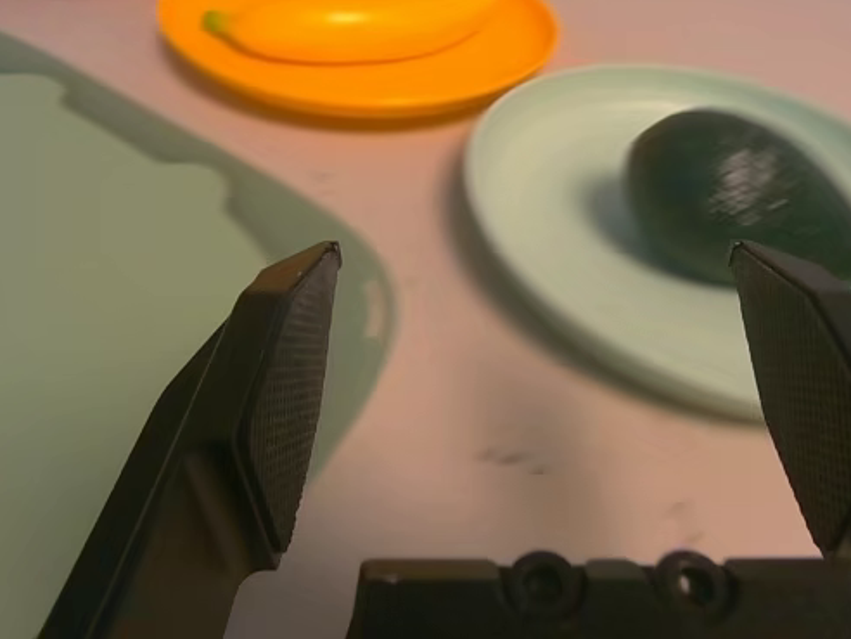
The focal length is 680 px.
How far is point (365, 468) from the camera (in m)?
0.172
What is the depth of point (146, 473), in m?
0.074
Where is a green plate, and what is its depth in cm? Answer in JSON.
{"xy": [547, 148], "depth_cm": 28.1}
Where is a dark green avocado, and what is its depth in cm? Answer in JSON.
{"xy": [713, 180], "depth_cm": 22.1}
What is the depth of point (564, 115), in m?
0.296
